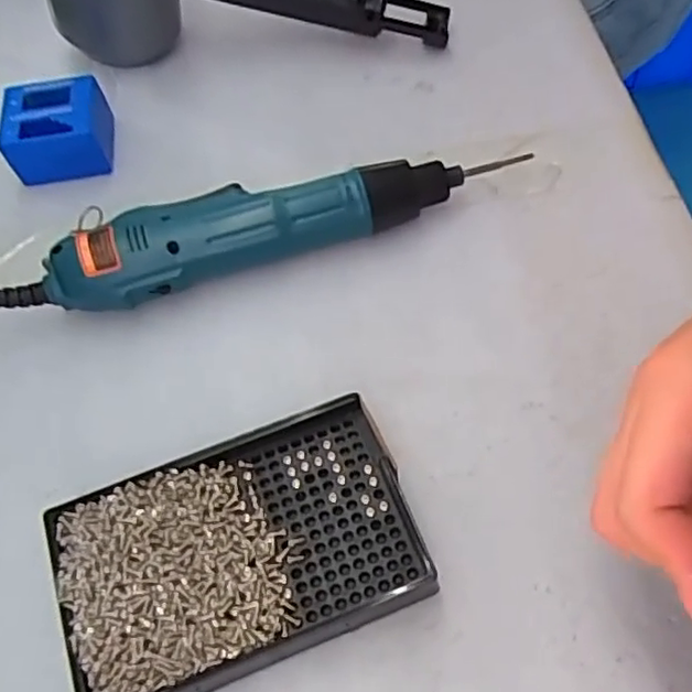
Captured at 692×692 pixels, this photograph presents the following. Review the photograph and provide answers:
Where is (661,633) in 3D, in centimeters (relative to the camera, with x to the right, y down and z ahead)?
(12.2, 11.0, 24.0)

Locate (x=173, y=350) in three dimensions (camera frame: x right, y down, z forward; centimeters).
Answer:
(-8.2, 0.4, 33.6)

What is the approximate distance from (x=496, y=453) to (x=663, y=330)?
0.11 metres

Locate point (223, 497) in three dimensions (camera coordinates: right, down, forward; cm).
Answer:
(-5.1, 6.3, 28.1)

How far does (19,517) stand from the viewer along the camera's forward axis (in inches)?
12.01

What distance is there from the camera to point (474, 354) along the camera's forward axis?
1.073 ft

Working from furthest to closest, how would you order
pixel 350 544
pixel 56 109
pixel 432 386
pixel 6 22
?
pixel 6 22
pixel 56 109
pixel 432 386
pixel 350 544

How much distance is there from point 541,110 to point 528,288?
0.413ft

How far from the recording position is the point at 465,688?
24.2 cm

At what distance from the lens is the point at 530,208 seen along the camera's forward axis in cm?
36.9

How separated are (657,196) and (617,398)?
13.0cm

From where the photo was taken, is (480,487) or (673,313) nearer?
(480,487)

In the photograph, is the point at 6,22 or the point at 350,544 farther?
the point at 6,22

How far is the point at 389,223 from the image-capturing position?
362mm

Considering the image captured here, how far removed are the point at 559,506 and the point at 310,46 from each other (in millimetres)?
331

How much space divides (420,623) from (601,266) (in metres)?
0.20

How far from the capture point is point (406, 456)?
29.9cm

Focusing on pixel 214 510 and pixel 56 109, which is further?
pixel 56 109

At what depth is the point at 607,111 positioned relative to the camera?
402 millimetres

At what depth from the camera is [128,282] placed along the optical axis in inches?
13.45

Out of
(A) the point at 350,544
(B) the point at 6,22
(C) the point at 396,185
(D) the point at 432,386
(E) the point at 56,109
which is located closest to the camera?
(A) the point at 350,544

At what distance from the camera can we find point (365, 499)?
27.7cm

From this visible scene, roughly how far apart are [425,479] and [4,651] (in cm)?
18.7
